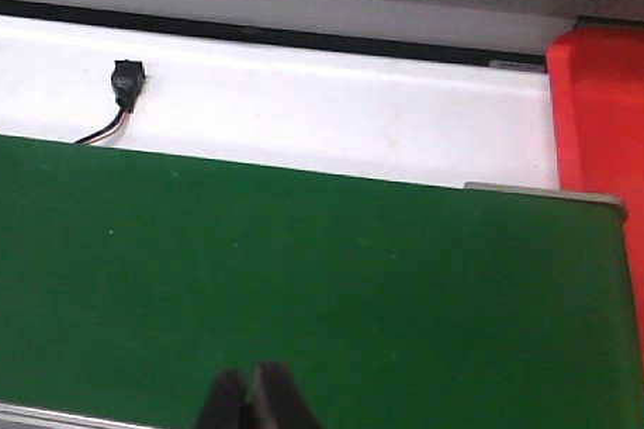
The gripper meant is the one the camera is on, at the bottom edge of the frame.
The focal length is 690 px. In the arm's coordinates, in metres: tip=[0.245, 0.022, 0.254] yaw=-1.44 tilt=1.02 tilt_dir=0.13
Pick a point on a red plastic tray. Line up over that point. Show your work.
Red plastic tray: pixel (630, 124)
Going straight down, the gripper lands: below the image
Offset right in the image ≈ 0.251 m
Offset up in the image ≈ 0.296 m
Image right, in the arm's axes = (cos(yaw), sin(yaw)) = (cos(-1.44), sin(-1.44)) = (0.130, -0.991)
Image up, in the arm's axes = (-sin(yaw), cos(yaw)) = (0.991, 0.130)
Move = offset right * image right + offset up * image up = 0.251 * (0.130, -0.991) + 0.296 * (0.991, 0.130) = (0.326, -0.210) m
Target = tip + move = (0.245, 0.022) + (0.326, -0.210) = (0.571, -0.188) m
Distance to move = sqrt(0.326^2 + (-0.210)^2) = 0.388 m
Lined up already (within 0.02 m)? 0.388 >= 0.02, so no
